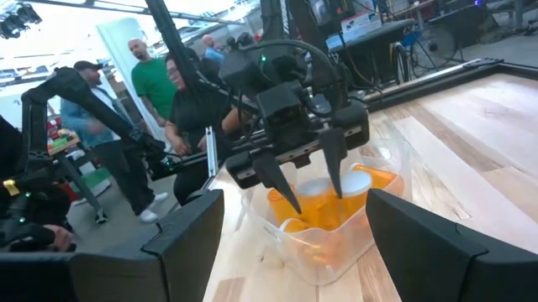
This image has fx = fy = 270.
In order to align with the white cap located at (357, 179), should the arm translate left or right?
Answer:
Hmm, right.
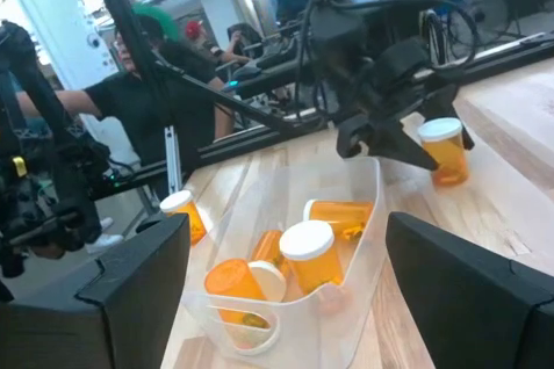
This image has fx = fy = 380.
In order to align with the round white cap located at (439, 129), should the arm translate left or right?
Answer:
Hmm, right.
